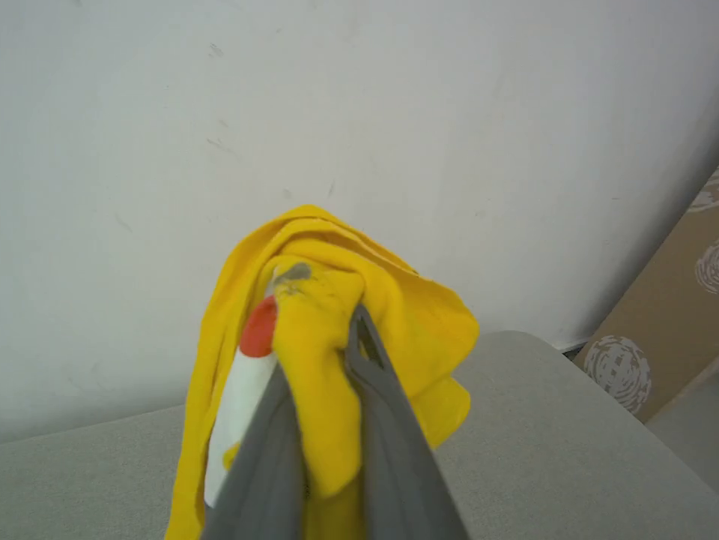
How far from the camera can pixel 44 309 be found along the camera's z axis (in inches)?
17.56

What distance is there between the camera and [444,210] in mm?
617

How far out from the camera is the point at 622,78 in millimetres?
599

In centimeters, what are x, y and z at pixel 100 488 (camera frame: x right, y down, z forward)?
(-26.5, 22.5, 36.7)

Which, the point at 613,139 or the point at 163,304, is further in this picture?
the point at 613,139

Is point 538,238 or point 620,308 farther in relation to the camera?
point 620,308

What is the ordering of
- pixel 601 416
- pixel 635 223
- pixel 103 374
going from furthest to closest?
pixel 635 223, pixel 601 416, pixel 103 374

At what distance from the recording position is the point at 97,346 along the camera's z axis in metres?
0.509

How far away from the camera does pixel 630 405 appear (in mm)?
1021

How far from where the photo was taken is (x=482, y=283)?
0.790 m

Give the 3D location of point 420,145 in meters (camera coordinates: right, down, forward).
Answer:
(0.085, -0.175, 0.523)

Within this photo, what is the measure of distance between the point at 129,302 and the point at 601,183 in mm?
862

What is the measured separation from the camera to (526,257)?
0.799 meters

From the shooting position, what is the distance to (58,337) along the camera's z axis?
47.6cm

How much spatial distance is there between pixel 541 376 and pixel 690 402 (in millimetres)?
947

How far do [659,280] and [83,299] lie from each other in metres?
1.202

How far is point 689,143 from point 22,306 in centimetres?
122.3

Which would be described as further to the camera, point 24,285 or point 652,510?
point 652,510

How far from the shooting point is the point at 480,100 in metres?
0.518

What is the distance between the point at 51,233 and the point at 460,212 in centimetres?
57.2

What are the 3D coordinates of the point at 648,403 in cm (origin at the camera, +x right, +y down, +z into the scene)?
(75.4, 34.9, 97.9)

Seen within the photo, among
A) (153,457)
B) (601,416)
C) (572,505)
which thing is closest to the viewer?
(153,457)

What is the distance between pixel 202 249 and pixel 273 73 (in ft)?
0.779
